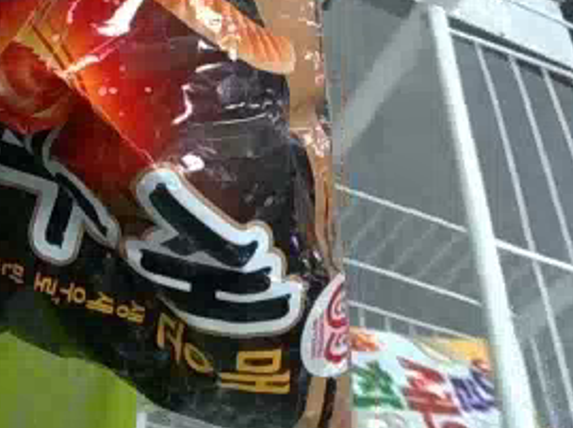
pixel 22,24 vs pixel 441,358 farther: pixel 441,358
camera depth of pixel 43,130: 17.2 cm
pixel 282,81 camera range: 18.4 cm
